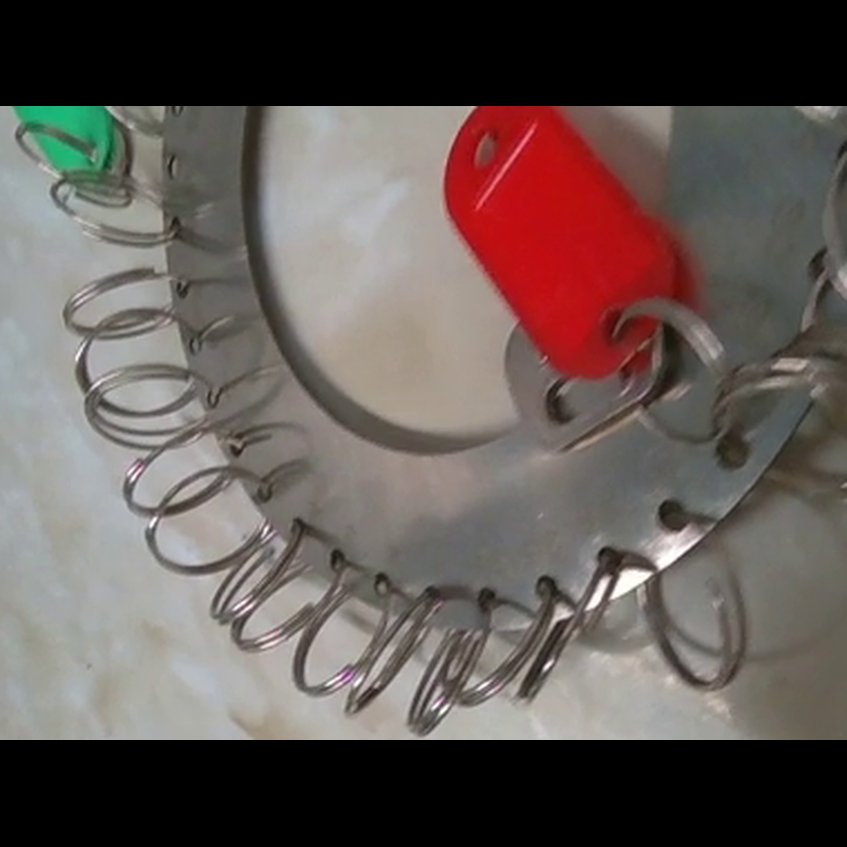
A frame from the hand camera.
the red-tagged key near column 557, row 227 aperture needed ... 2.1 cm
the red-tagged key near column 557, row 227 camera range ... 11.0 cm
